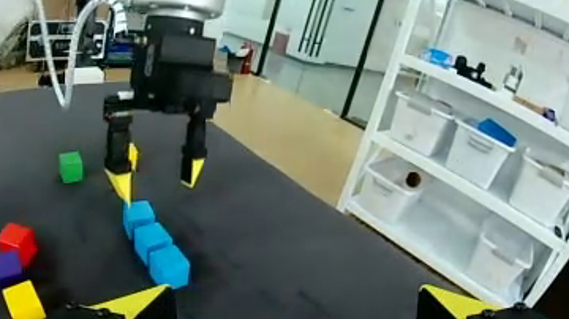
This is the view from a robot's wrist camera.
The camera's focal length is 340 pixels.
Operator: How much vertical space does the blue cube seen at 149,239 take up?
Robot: About 3 cm.
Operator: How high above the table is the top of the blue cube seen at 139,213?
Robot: About 3 cm.
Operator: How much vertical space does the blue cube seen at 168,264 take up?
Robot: About 3 cm.
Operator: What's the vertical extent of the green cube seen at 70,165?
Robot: About 3 cm.
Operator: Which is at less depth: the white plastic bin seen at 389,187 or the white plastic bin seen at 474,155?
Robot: The white plastic bin seen at 474,155.
